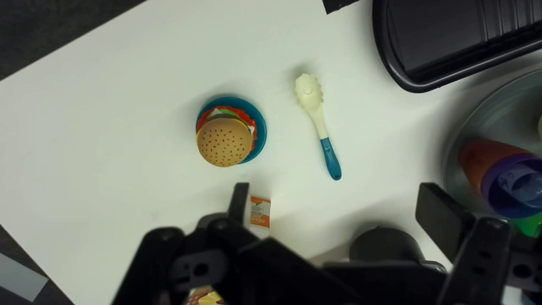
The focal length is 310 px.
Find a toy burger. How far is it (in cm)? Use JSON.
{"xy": [230, 124], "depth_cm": 37.7}
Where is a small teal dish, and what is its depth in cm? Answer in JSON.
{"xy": [232, 102], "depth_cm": 41.5}
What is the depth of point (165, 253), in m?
0.098
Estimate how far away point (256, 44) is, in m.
0.397
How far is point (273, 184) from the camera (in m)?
0.474
